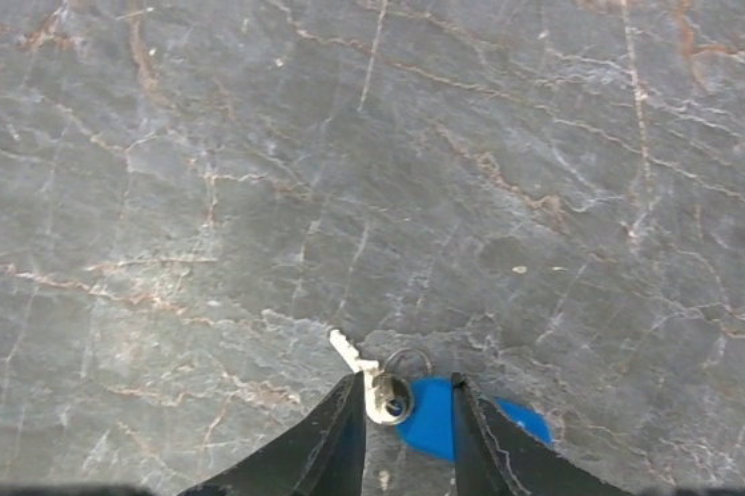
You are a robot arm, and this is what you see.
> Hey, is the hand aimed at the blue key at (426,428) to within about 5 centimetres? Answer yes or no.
yes
